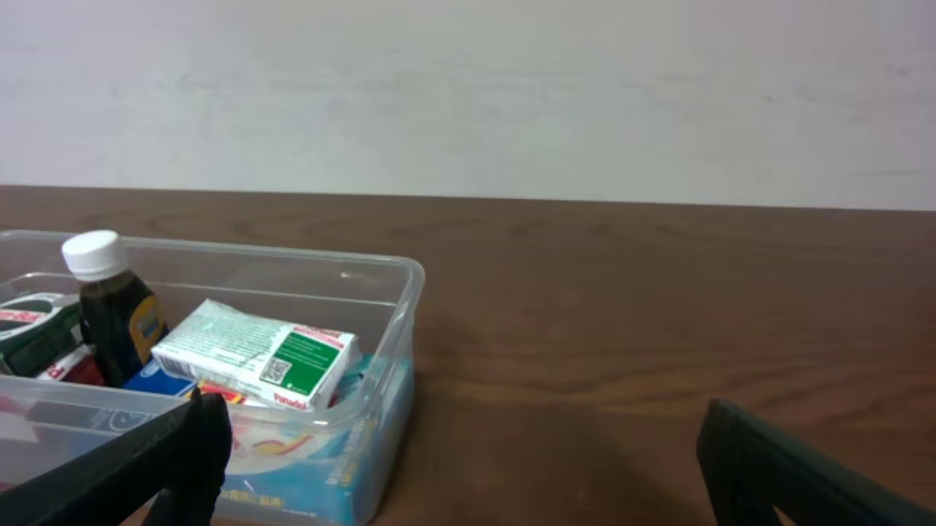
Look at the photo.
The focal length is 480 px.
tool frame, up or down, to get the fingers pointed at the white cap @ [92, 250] down
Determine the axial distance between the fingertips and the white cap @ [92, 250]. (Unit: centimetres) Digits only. 17.7
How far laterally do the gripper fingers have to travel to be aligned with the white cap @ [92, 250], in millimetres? left: 217
